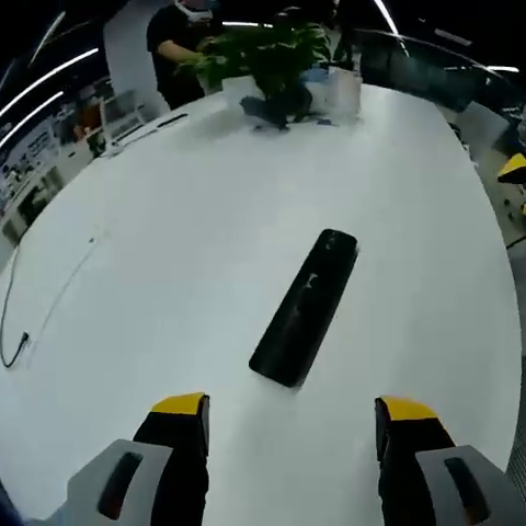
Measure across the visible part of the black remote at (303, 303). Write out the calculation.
True size ≈ 4.0 cm
Edges: (286, 295), (331, 317)
Apparent size = √((331 − 286)² + (317 − 295)²) = 50 px
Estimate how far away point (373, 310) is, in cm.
18.9
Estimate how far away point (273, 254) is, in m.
0.22
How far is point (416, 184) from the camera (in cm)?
29.9
